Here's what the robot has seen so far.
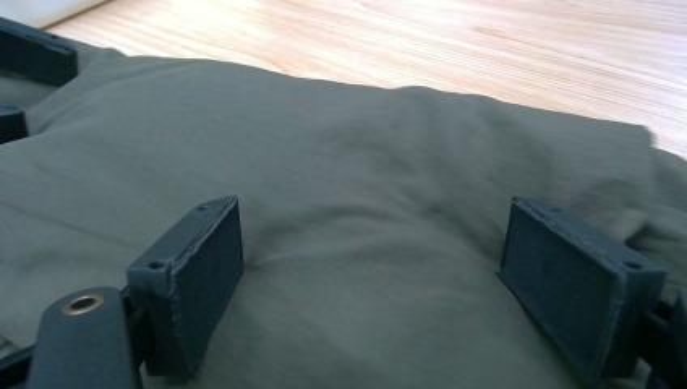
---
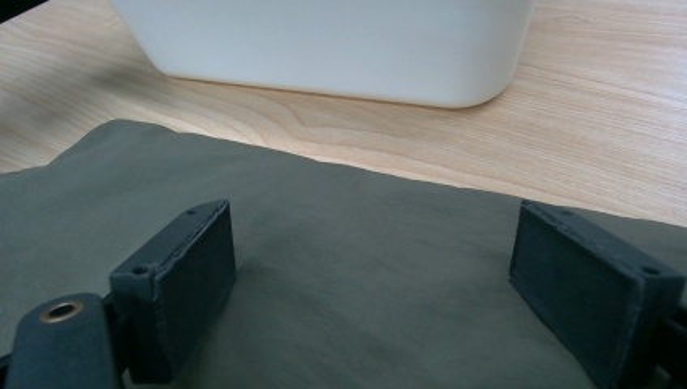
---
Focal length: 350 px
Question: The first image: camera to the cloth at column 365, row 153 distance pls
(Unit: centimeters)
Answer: Roughly 16.1 cm from the viewpoint.

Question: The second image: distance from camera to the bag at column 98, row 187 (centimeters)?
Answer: Maybe 18.6 cm.

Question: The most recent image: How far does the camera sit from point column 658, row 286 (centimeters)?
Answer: I'd estimate 6.0 cm.

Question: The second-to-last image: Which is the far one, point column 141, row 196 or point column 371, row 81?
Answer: I'd go with point column 371, row 81.

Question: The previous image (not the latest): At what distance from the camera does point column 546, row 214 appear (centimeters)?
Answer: The camera is 8.6 cm from point column 546, row 214.

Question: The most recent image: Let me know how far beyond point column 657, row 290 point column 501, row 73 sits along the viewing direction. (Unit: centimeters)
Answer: Around 11.8 cm, I think.

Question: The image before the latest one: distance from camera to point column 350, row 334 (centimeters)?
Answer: 9.3 cm from the camera.

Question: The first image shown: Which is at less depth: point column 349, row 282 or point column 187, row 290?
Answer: That would be point column 187, row 290.

